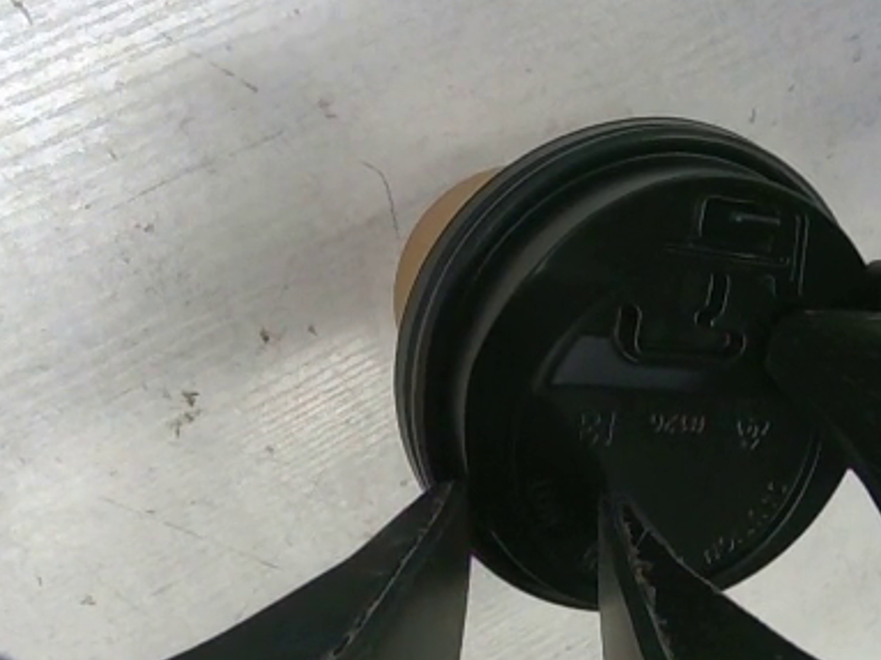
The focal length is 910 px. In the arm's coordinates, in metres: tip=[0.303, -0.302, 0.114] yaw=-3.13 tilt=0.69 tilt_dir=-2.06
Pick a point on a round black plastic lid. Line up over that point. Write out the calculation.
Round black plastic lid: pixel (599, 302)
Spot straight below the gripper: (529, 506)
Offset right in the image ≈ 0.010 m
Offset up in the image ≈ 0.034 m
Image right, in the arm's axes = (cos(yaw), sin(yaw)) = (cos(-3.13), sin(-3.13)) = (-1.000, -0.012)
Image up, in the arm's axes = (-sin(yaw), cos(yaw)) = (0.012, -1.000)
Move = offset right * image right + offset up * image up = 0.010 * (-1.000, -0.012) + 0.034 * (0.012, -1.000) = (-0.010, -0.034) m
Target = tip + move = (0.303, -0.302) + (-0.010, -0.034) = (0.293, -0.336) m
Length of the move = sqrt((-0.010)^2 + (-0.034)^2) = 0.035 m
Lined up before moving (within 0.02 m)? 0.035 >= 0.02, so no
